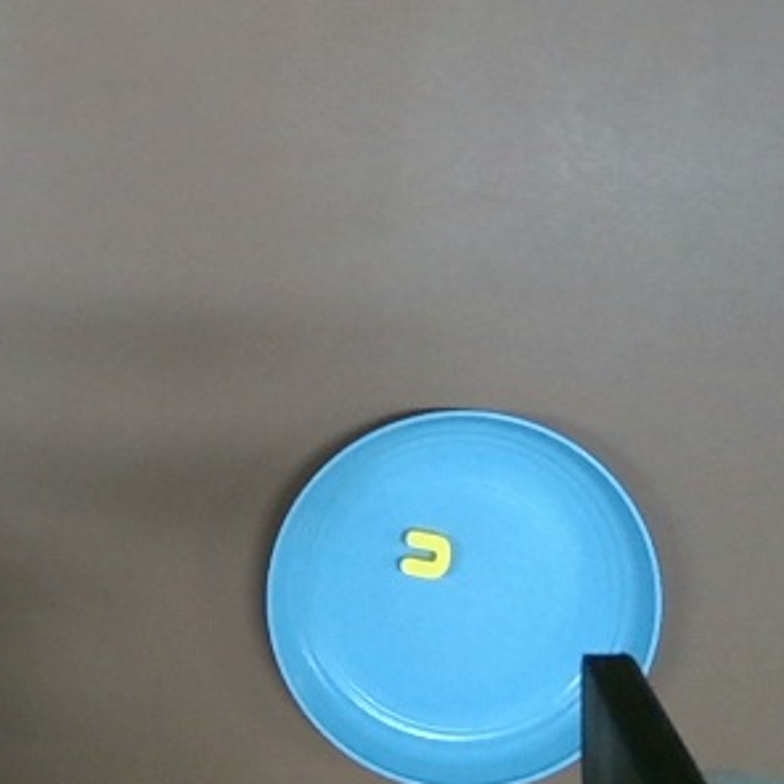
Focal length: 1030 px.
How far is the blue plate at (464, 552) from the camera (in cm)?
53.1
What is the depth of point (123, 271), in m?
0.54
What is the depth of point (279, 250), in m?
0.53
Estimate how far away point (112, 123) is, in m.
0.54
